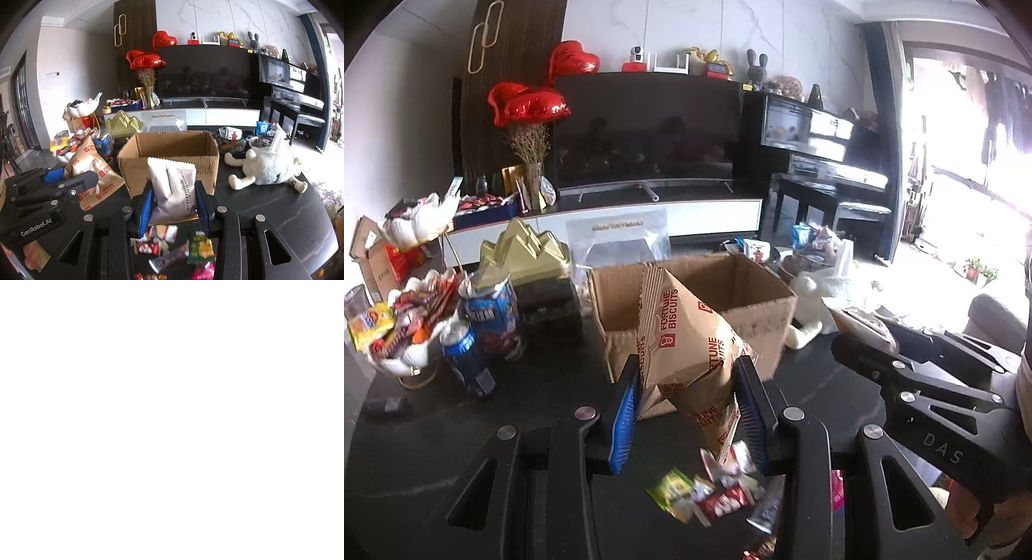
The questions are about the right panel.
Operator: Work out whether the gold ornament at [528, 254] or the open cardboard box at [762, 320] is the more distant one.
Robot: I think the gold ornament.
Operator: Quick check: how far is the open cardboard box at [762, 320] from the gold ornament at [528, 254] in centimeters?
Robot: ~41.8 cm
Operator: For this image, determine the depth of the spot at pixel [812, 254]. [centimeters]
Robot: Approximately 62.5 cm.
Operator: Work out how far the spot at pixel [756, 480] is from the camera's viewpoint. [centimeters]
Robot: Roughly 24.2 cm from the viewpoint.
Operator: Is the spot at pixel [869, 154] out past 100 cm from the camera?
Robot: yes
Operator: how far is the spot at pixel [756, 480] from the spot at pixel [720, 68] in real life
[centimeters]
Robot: Close to 194.3 cm.
